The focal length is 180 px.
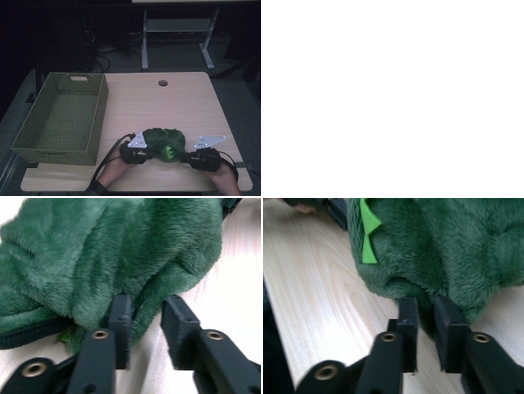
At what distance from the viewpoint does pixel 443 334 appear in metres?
0.075

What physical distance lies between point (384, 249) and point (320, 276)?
121 mm

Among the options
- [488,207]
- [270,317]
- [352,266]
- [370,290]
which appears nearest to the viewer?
[488,207]

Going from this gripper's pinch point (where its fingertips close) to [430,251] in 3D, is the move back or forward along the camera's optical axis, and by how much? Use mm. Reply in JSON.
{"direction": "back", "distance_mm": 23}

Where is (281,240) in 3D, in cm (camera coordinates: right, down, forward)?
(-14.4, -7.2, 23.8)

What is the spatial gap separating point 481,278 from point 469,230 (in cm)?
2.9

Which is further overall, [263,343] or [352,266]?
[263,343]

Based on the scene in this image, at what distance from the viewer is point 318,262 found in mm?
200

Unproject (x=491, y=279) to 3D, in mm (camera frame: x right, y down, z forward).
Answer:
(49, -8, 84)

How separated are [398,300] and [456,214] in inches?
2.27

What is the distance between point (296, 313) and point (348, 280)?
5.7 centimetres

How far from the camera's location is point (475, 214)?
9.1 cm

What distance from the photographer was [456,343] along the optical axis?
2.77 inches

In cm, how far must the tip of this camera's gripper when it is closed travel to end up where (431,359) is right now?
4.1

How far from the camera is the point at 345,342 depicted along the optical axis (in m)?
0.146

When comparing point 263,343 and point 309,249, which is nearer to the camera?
point 309,249

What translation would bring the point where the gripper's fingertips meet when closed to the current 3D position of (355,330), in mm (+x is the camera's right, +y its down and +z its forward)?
(-48, 22, 37)

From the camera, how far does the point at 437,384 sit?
0.377ft

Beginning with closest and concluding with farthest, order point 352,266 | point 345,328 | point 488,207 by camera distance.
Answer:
point 488,207, point 345,328, point 352,266

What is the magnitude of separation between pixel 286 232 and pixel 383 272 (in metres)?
0.213

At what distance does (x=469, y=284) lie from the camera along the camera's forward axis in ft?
0.281

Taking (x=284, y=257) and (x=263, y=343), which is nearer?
(x=284, y=257)

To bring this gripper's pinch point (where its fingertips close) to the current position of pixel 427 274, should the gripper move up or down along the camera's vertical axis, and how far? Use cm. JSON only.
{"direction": "up", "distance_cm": 1.8}

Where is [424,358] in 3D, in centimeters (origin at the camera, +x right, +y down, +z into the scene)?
(2.3, 4.4, 12.5)

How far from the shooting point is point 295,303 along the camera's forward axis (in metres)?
0.180

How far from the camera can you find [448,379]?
0.376 feet

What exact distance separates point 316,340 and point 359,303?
47mm
